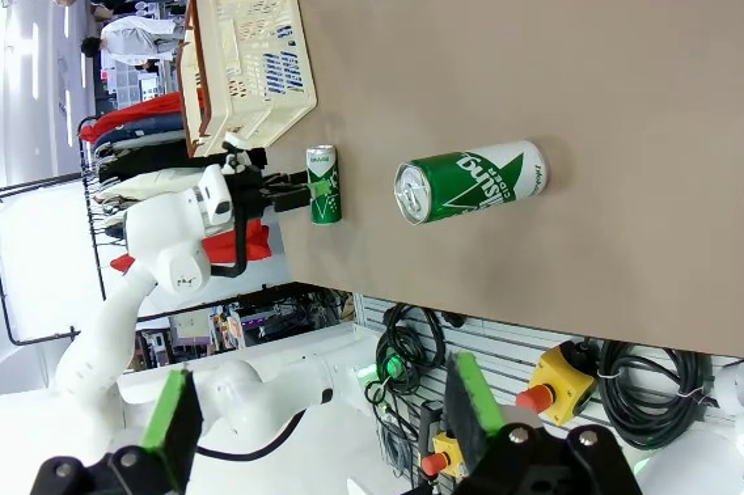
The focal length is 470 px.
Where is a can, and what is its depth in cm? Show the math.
Pixel: (456, 183)
Edge pixels: (464, 152), (478, 210)
Span in pixels = √((478 - 464)² + (210 - 152)²) = 60 px
Actual span ≈ 4.9 cm
Depth = focal length × actual span / span in pixels = 470 × 4.9 / 60 = 38.4 cm
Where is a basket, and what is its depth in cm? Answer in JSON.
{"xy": [246, 85], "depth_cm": 80.0}
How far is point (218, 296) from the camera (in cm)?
278.3
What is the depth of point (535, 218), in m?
0.419
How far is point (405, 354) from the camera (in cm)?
96.0
